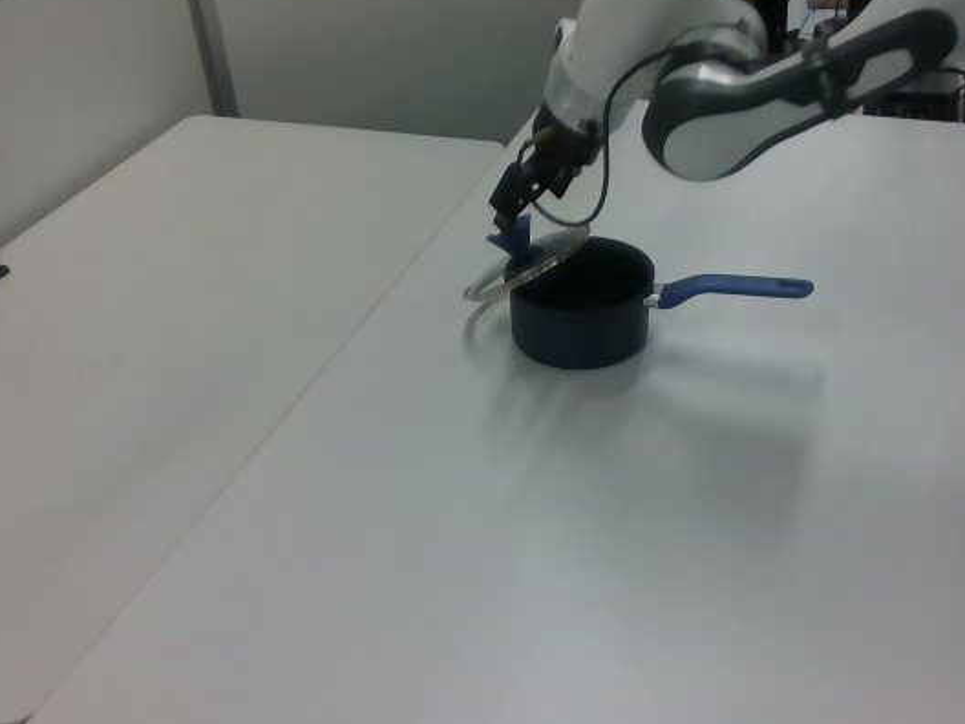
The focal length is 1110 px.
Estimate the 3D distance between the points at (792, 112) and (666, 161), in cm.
11.5
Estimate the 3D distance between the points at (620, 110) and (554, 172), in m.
0.12
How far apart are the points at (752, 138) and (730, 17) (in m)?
0.12
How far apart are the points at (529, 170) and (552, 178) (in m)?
0.04
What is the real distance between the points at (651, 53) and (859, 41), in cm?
18.8
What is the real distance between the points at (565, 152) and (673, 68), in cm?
16.5
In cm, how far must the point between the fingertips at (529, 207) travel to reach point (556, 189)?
4.4
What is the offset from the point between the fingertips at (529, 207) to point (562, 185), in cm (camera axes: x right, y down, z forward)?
3.7, -2.6, 0.9
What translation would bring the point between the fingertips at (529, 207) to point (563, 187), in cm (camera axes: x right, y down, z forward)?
3.9, -2.4, 0.9
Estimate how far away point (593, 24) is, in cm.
98.8
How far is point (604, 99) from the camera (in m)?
1.04
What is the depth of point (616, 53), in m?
0.99
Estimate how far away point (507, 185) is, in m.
1.14
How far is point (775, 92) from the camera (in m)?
0.91
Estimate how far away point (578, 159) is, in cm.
112.0
